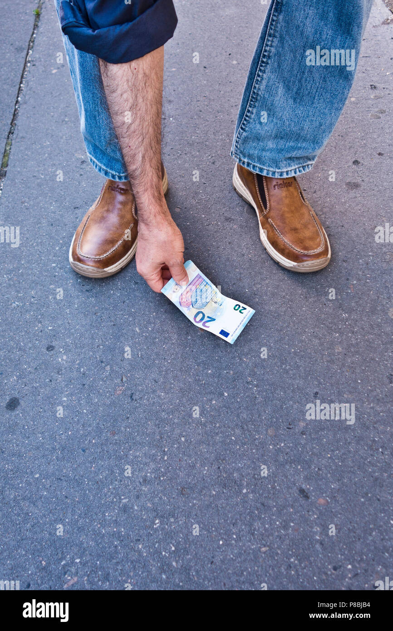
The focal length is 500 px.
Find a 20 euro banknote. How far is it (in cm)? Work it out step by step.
Pixel: (208, 305)
Edges: (171, 278), (242, 330)
Span in pixels = sqrt((242 - 171)^2 + (330 - 278)^2) = 88 px
True span: about 12.5 cm
Depth = focal length * true span / span in pixels = 500 * 12.5 / 88 = 71.0 cm
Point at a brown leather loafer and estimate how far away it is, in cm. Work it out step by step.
Pixel: (108, 231)
Edges: (85, 274), (162, 165)
Span in pixels = sqrt((162 - 85)^2 + (274 - 165)^2) = 133 px
True span: about 20.1 cm
Depth = focal length * true span / span in pixels = 500 * 20.1 / 133 = 75.6 cm
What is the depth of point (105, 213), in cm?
75.0
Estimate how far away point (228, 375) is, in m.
0.672
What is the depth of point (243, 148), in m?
0.722
